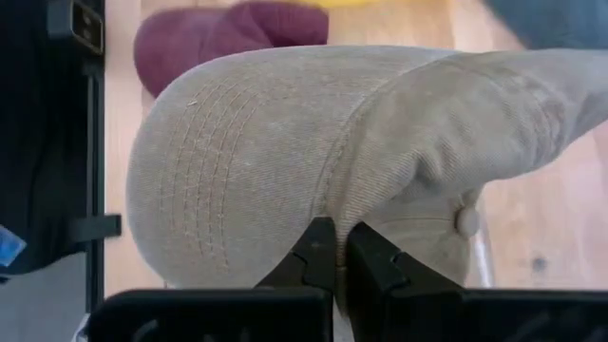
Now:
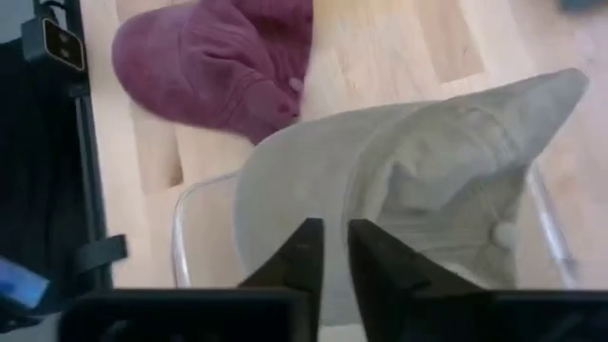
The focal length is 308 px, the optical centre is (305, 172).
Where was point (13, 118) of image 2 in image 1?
[22, 85]
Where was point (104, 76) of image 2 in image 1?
[119, 62]
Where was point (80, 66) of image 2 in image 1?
[98, 48]
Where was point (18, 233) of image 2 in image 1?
[13, 197]
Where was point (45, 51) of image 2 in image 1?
[69, 30]
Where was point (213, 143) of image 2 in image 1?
hidden
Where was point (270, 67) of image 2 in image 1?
hidden
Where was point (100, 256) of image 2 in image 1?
[94, 230]
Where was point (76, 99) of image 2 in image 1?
[89, 77]
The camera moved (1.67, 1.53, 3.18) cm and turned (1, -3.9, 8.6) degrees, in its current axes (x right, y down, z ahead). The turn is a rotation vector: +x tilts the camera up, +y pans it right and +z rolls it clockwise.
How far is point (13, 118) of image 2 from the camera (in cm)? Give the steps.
Same point in image 1: (22, 85)
Lens distortion: small
Corrected for the turn = (22, 85) rotated by (-1, 3.9, -8.6) degrees = (51, 135)
Parallax in x = 51 - 13 = 38 px
Pixels from centre = 51 - 305 = -254 px
Depth = (focal length * move right - pixels from centre * move ahead) / parallax = (308 * 1.67 - (-254) * 3.18) / 38 = (514.36 - (-807.72)) / 38 = 1322.08 / 38 = 34.8 cm
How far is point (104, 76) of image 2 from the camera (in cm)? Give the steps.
Same point in image 1: (119, 62)
Lens distortion: small
Corrected for the turn = (119, 62) rotated by (-1, 3.9, -8.6) degrees = (134, 98)
Parallax in x = 134 - 104 = 30 px
Pixels from centre = 134 - 305 = -171 px
Depth = (focal length * move right - pixels from centre * move ahead) / parallax = (308 * 1.67 - (-171) * 3.18) / 30 = (514.36 - (-543.78)) / 30 = 1058.14 / 30 = 35.3 cm
